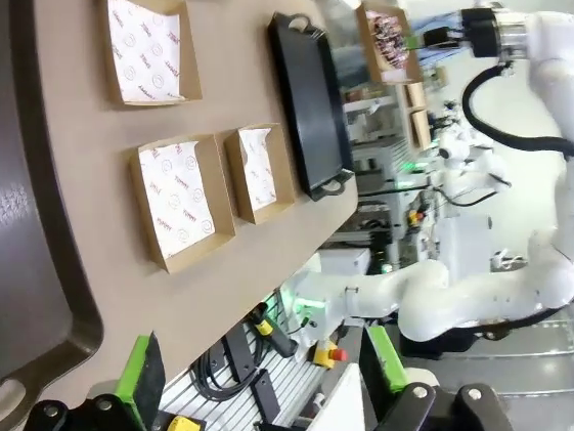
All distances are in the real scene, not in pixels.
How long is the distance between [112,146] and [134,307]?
0.18m

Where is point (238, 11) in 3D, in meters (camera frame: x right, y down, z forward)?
(-0.081, -0.358, 0.581)

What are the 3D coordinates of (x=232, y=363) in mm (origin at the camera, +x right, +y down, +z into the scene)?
(-112, 312, 731)

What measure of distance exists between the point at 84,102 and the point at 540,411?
3940mm

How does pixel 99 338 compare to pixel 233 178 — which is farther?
pixel 233 178

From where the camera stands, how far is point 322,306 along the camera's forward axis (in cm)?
94.9

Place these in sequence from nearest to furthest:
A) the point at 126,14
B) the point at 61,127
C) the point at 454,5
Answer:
the point at 61,127 → the point at 126,14 → the point at 454,5

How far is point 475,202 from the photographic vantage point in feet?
7.50

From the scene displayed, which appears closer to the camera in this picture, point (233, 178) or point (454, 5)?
point (233, 178)

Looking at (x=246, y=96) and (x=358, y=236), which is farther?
(x=358, y=236)

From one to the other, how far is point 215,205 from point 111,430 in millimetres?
424

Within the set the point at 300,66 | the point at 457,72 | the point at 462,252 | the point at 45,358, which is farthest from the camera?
the point at 457,72

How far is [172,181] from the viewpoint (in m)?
0.44

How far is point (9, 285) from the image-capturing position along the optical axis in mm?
251

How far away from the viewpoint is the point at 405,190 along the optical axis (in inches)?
93.88

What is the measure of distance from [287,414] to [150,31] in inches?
37.25

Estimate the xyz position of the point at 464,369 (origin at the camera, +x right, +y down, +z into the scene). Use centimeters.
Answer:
(192.9, 164.7, 346.3)

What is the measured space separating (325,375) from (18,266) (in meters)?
1.06

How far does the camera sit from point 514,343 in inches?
140.14

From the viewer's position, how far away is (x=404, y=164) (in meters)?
2.54

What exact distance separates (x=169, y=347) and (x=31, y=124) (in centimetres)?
29.6

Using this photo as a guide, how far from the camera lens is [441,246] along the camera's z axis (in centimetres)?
249.0

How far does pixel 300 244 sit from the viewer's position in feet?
2.37
